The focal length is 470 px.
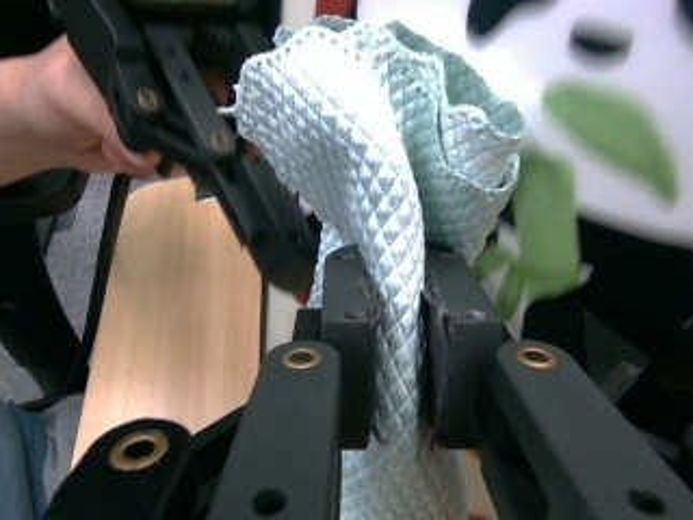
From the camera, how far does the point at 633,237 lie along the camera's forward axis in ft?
0.247

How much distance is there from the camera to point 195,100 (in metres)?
0.138

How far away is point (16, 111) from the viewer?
215mm

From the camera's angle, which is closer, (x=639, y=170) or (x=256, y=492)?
(x=256, y=492)

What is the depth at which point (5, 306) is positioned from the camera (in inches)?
15.39

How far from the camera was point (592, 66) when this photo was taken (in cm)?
7.2

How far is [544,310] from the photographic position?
8.7cm

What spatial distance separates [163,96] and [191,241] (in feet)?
0.851

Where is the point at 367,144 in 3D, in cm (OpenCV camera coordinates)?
(0.3, -1.9, 7.8)

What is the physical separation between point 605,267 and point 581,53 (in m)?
0.035

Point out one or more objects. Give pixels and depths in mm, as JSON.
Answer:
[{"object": "cloth", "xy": [382, 139], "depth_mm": 79}]

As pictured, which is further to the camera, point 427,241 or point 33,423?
point 33,423

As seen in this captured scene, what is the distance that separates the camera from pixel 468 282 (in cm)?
8.3

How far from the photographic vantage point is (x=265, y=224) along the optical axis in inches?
5.23

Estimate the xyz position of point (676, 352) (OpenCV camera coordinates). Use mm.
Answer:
(55, 15, 77)

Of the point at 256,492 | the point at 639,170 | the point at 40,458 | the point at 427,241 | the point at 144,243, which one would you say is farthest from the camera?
the point at 144,243

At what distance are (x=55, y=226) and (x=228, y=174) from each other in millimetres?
1489

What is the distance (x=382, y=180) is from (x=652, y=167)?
1.63 inches
